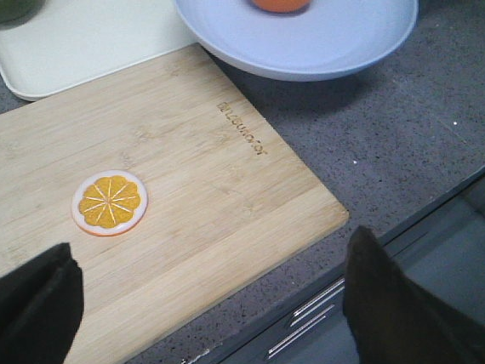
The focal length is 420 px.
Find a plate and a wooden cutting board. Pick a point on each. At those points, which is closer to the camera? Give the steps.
Plate: at (331, 38), depth ≈ 42.1 cm
Wooden cutting board: at (236, 204), depth ≈ 33.2 cm
Depths: 33.2 < 42.1
Answer: wooden cutting board
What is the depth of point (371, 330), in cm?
9.5
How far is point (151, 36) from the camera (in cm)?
45.1
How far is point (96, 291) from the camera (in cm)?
28.9
